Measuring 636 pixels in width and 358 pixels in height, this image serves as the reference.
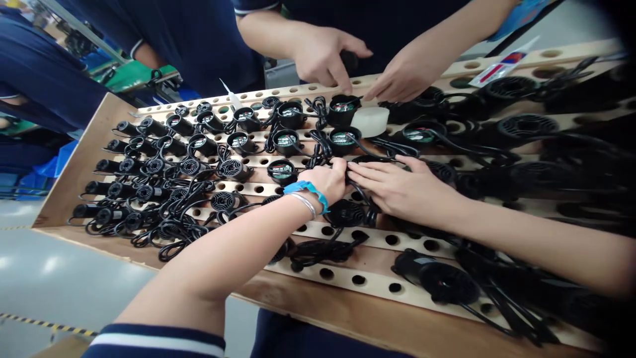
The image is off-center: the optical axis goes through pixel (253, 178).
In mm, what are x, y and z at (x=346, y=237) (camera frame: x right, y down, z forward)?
(178, 150, 301)

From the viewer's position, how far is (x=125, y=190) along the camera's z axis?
19.43 inches

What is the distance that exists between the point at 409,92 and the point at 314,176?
0.251 m

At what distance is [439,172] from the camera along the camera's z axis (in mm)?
245

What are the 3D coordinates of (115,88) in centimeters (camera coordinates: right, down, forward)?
(-91.0, -77.9, 102.1)

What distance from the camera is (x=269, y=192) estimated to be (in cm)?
38.3

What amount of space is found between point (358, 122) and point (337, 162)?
13.7 cm

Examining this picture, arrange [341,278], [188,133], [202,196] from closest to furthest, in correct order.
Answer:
[341,278]
[202,196]
[188,133]

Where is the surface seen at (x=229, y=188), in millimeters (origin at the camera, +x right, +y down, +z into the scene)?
(-67, 33, 413)

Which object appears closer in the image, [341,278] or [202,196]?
[341,278]

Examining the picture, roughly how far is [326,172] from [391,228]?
0.628 feet

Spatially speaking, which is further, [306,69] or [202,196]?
[202,196]

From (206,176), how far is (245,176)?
119 mm

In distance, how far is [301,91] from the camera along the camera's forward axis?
448mm

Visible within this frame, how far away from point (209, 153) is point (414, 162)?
432mm

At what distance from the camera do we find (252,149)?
1.352ft

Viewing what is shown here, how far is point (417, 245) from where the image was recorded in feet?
0.882

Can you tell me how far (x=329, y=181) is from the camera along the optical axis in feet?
0.823

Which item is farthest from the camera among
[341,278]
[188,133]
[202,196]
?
[188,133]

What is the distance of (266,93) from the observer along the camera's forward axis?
1.585 ft

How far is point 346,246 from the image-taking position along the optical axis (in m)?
0.298

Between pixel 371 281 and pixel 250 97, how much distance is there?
2.182 ft
